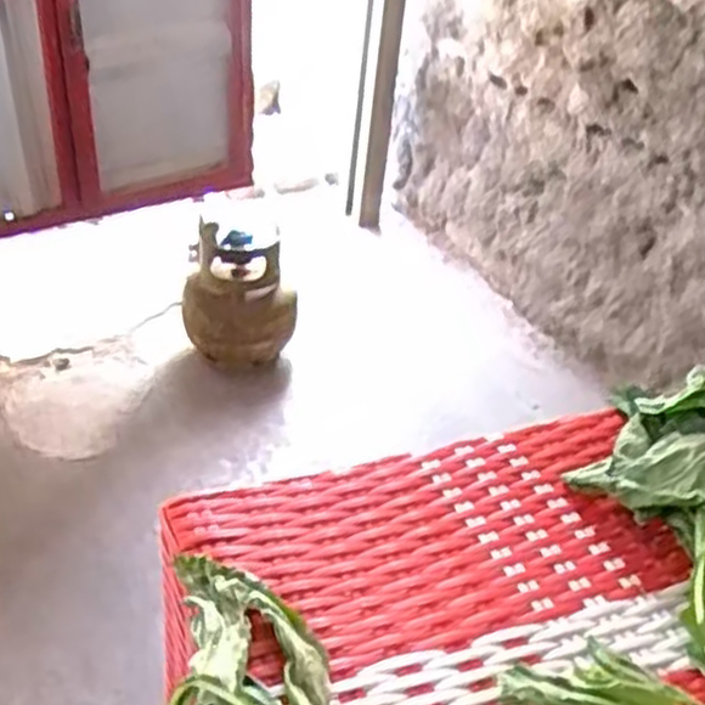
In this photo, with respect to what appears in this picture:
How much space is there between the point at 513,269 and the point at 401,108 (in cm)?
65.4

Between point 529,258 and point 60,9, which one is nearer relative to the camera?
point 60,9

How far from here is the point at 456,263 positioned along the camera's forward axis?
2413 mm

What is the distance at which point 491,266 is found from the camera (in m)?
2.340

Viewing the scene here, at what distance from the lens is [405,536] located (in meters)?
0.503

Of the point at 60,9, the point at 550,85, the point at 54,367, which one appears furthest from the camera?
the point at 550,85

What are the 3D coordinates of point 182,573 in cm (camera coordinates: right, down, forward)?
(-9.0, 11.6, 45.7)

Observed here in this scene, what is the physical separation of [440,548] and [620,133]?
161.2 centimetres

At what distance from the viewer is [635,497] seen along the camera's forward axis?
52.0cm

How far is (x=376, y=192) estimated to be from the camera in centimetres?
255.0

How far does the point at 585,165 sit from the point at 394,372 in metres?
0.643

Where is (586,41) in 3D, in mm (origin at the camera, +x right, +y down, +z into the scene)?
(481, -647, 1974)

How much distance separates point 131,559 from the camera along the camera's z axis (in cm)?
142.4

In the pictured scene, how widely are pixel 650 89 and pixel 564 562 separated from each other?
1.537 meters

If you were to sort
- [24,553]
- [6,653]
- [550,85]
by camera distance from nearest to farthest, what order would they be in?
[6,653] < [24,553] < [550,85]

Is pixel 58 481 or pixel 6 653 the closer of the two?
pixel 6 653

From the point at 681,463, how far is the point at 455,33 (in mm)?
2064

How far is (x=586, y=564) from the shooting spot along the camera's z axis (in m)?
0.506

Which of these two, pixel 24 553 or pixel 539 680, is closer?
pixel 539 680

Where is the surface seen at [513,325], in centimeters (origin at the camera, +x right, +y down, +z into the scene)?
(38.2, -6.2, 221.9)

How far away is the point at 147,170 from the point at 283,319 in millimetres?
409

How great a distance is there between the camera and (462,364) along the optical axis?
2.235m

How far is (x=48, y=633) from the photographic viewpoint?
131.2cm
